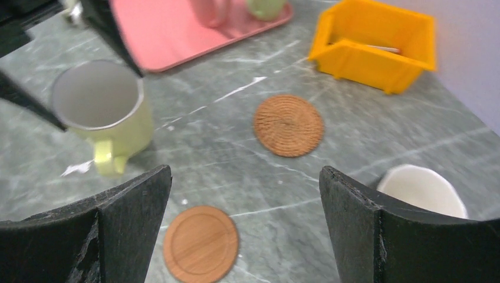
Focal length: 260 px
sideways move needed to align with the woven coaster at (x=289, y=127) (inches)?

right by 2.3in

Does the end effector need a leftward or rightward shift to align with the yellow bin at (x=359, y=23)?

right

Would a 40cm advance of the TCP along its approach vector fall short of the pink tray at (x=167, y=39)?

nope

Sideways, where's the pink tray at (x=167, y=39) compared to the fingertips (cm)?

left by 14.9cm

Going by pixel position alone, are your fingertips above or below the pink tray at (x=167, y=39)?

below

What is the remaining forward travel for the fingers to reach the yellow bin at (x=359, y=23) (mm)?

371mm

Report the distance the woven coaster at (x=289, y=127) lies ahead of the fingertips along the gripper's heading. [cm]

18.4cm

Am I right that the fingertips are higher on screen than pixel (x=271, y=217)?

yep

